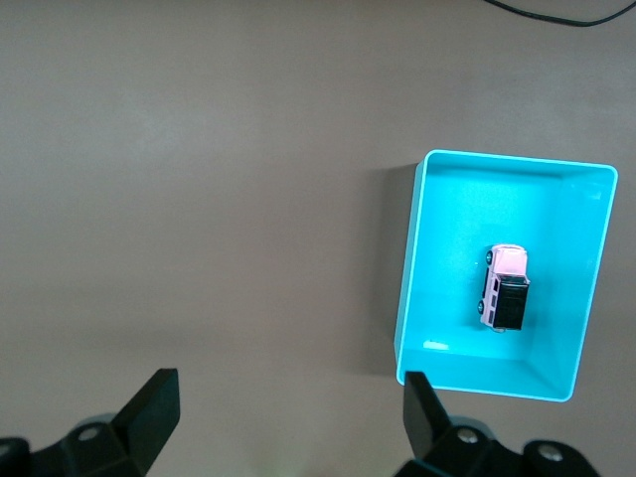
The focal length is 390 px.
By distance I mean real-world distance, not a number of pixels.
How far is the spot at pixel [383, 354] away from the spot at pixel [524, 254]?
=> 25.7 cm
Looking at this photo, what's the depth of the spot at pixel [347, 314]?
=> 59.9 cm
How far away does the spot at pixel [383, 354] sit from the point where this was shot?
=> 60.5 cm
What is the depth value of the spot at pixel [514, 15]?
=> 52.8 cm
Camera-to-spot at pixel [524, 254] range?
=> 55.1 cm
